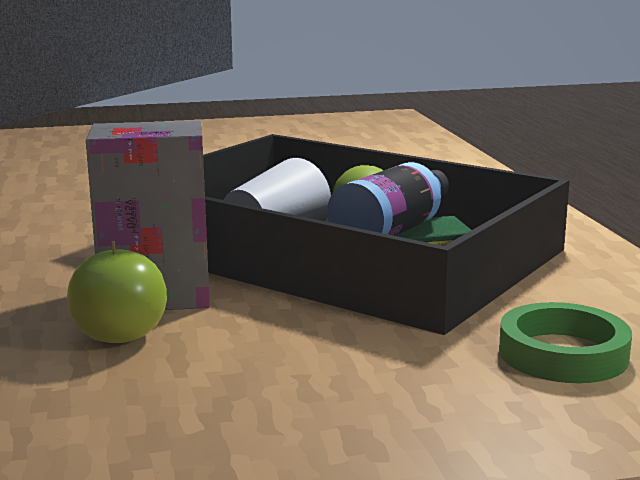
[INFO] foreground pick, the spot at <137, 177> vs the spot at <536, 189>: The spot at <137, 177>.
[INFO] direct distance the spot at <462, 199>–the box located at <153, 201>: 37.3 cm.
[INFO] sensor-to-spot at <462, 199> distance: 106.8 cm.
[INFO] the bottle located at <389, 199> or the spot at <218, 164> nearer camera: The bottle located at <389, 199>.
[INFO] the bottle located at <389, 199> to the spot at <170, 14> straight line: 515.9 cm.
